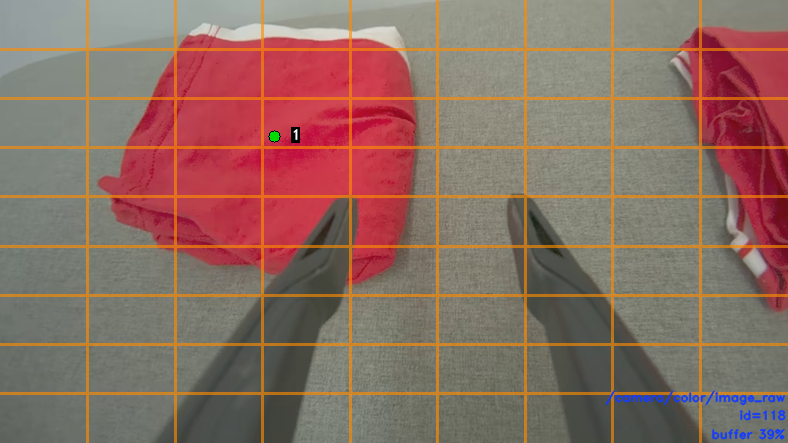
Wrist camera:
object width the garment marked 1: 16.1 cm
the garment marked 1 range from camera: 20.9 cm
